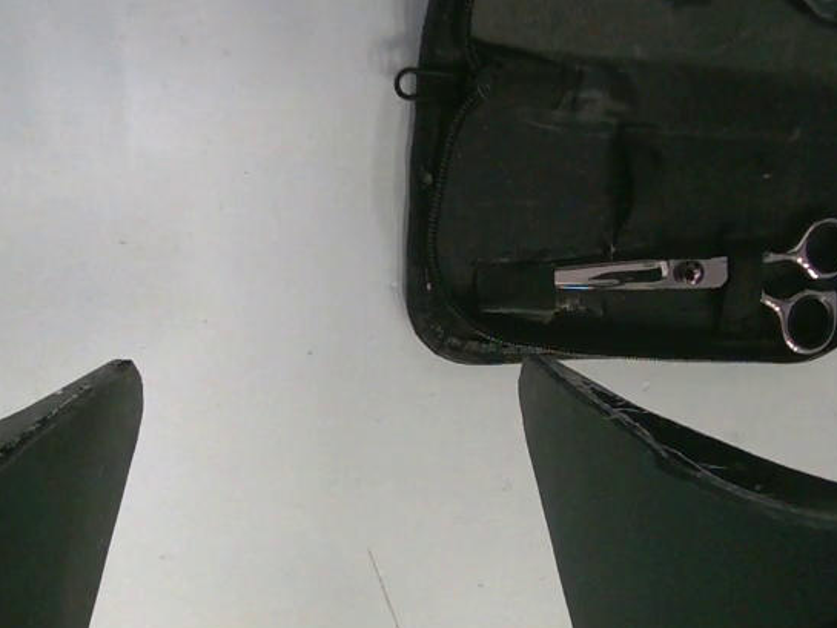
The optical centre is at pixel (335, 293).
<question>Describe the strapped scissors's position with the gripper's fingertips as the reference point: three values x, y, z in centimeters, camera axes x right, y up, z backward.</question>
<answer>(19.8, 3.7, -11.3)</answer>
